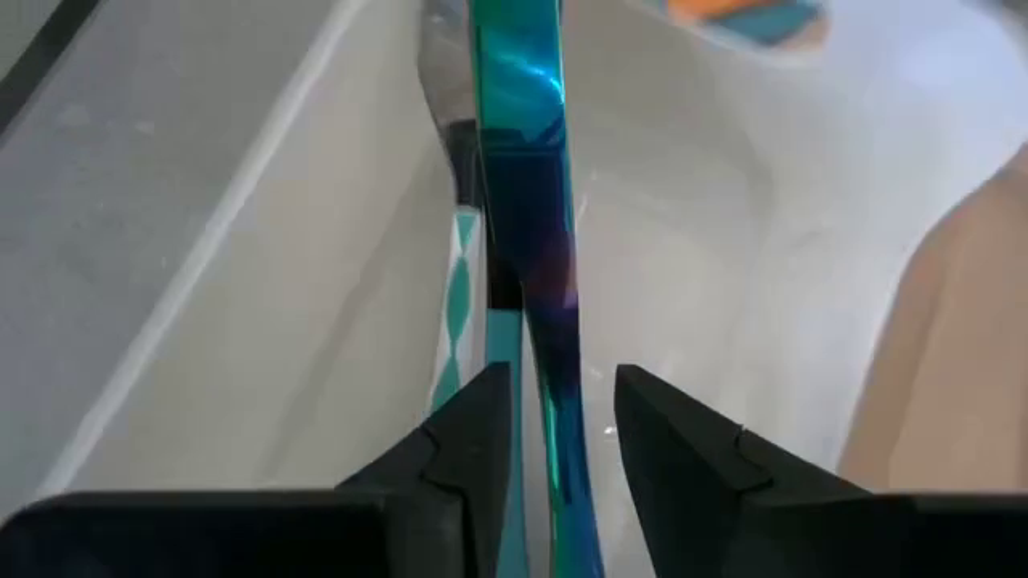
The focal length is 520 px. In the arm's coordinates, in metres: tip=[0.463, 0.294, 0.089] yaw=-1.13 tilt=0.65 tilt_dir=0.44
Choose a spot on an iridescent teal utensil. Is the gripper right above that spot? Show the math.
Iridescent teal utensil: at (538, 241)
Where the gripper would land: (563, 389)
Gap right in the picture ≈ -0.005 m
Gap up in the picture ≈ 0.031 m
Picture right, in the arm's axes = (cos(yaw), sin(yaw)) = (cos(-1.13), sin(-1.13)) = (0.427, -0.904)
Picture up, in the arm's axes = (-sin(yaw), cos(yaw)) = (0.904, 0.427)
Move = gap right × picture right + gap up × picture up = -0.005 × (0.427, -0.904) + 0.031 × (0.904, 0.427) = (0.026, 0.018) m
New position = tip + move = (0.463, 0.294) + (0.026, 0.018) = (0.489, 0.312) m
Length of the move = √(0.026² + 0.018²) = 0.032 m
Lined up (within 0.02 m)? 0.032 ≥ 0.02, so no
